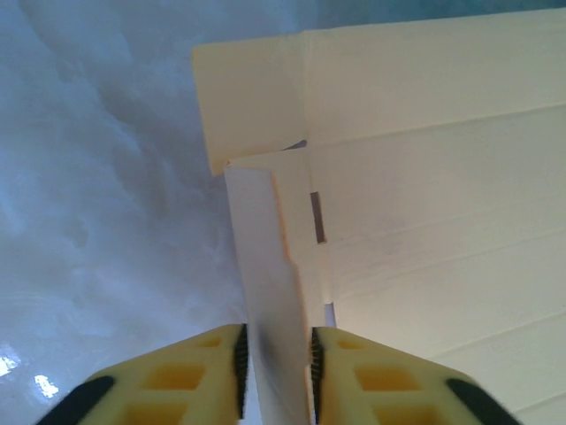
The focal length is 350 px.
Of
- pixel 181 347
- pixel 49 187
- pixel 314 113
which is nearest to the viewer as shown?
pixel 181 347

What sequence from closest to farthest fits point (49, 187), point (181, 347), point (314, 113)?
point (181, 347) < point (49, 187) < point (314, 113)

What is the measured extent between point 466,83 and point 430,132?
3.1 centimetres

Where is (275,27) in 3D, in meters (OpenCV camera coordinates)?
(-0.001, -0.076, 0.141)

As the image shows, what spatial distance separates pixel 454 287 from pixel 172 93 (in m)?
0.15

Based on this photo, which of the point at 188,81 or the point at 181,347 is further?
the point at 188,81

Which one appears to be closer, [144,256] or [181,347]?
[181,347]

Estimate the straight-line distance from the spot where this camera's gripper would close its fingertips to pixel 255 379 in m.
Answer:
0.06

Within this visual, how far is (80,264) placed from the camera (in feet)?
0.41

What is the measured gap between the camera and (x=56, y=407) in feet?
0.18

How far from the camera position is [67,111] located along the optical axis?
12.4cm

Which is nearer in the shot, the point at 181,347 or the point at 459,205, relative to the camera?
the point at 181,347

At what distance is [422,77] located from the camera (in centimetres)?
15.5

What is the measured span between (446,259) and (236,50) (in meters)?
0.13

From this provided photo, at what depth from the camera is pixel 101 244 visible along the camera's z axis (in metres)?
0.13

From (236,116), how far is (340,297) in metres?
0.09

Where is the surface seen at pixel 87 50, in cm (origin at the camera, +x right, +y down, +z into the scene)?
(-6.9, -6.0, 12.6)

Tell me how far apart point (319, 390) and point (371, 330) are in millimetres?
80

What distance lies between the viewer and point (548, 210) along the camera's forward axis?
17.1 cm

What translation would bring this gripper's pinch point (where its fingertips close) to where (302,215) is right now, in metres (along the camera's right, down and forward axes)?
(0.010, -0.034, 0.049)

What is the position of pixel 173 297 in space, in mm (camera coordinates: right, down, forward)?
(-39, 31, 133)

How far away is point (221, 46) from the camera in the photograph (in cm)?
13.5

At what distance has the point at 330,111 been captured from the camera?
0.478 ft

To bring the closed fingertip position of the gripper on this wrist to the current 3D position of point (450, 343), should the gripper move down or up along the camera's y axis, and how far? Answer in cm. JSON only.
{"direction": "down", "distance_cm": 2.4}

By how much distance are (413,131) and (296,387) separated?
0.12 meters

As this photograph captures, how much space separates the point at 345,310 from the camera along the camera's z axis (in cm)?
14.8

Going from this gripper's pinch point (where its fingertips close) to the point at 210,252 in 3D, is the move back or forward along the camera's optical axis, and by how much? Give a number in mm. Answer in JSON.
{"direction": "forward", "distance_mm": 42}
